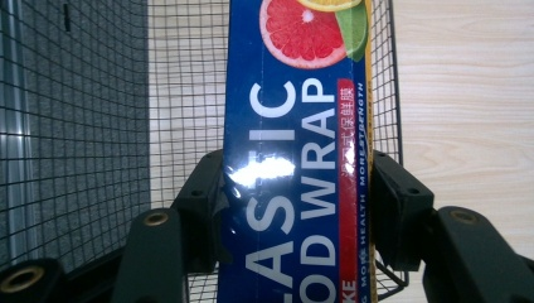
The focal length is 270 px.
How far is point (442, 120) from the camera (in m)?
0.363
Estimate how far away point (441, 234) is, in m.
0.064
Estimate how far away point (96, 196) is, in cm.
85.7
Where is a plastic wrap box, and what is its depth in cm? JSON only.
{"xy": [296, 157], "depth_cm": 8.3}
